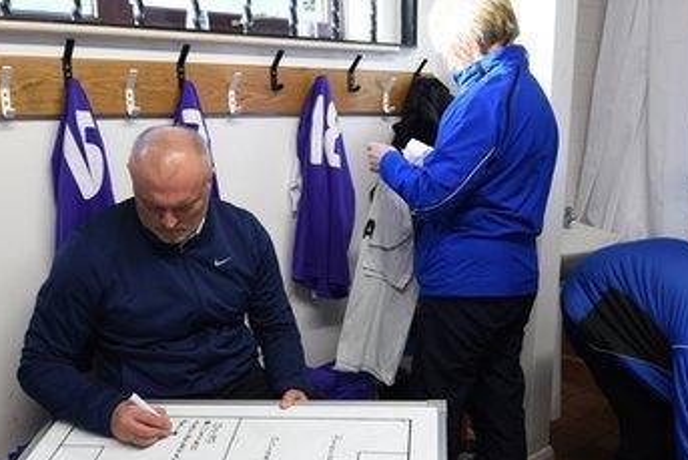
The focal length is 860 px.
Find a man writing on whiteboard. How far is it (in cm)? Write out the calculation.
Position in the image: (163, 304)
Edge pixels: (87, 428), (211, 159)
Apparent span = sqrt((211 - 87)**2 + (428 - 159)**2) = 296 px
Actual span ~ 64.7 cm
Distance = focal length * actual span / apparent span = 860 * 64.7 / 296 = 188.0 cm
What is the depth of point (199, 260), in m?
1.914
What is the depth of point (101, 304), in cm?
185.2
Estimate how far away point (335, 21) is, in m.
2.734
